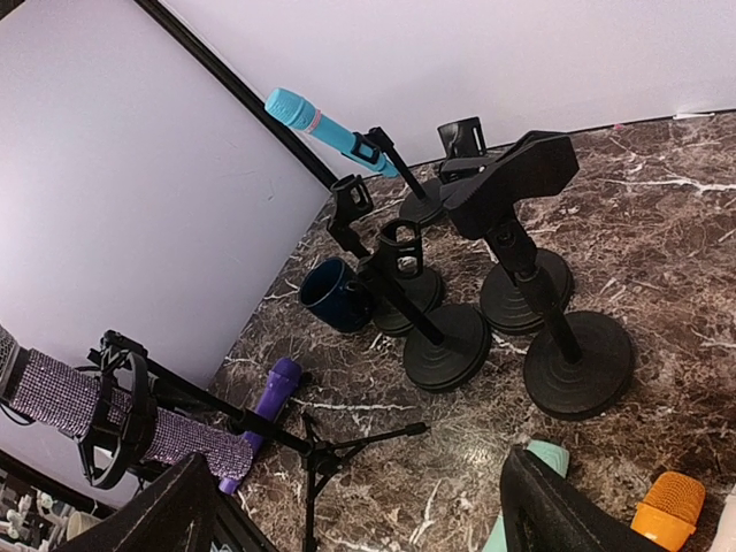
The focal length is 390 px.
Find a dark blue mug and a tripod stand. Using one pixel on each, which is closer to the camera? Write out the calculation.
Dark blue mug: pixel (334, 293), depth ~ 53.3 cm
Tripod stand: pixel (323, 460), depth ~ 40.7 cm
Compare the depths: 40.7 < 53.3
Answer: tripod stand
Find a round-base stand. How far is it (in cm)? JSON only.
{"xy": [568, 391], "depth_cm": 30.2}
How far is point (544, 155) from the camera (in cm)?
18.6
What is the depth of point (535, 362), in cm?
34.4
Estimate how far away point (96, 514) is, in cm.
64.0
